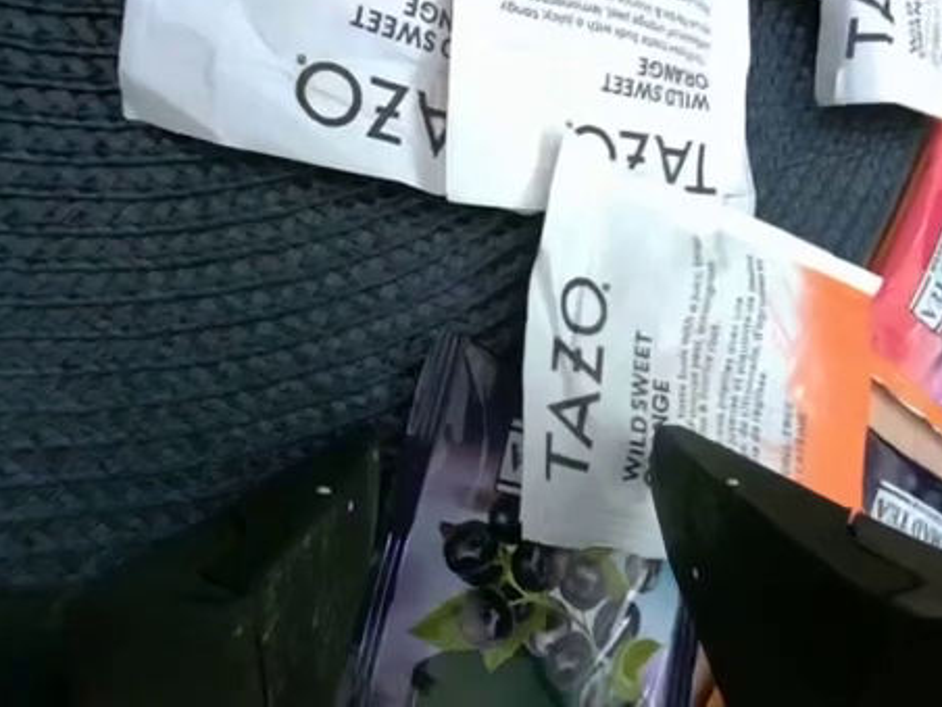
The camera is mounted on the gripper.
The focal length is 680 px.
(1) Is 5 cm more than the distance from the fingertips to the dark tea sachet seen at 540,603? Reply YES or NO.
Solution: YES
